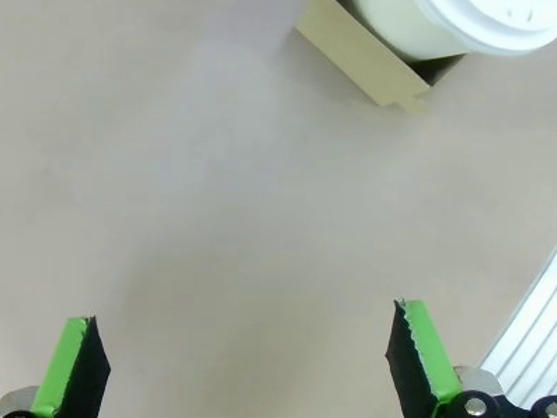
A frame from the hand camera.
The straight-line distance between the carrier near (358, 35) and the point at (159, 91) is 14 cm.
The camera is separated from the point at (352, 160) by 34 cm.
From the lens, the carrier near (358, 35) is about 26 cm away.
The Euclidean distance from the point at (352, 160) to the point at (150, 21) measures 17 cm.
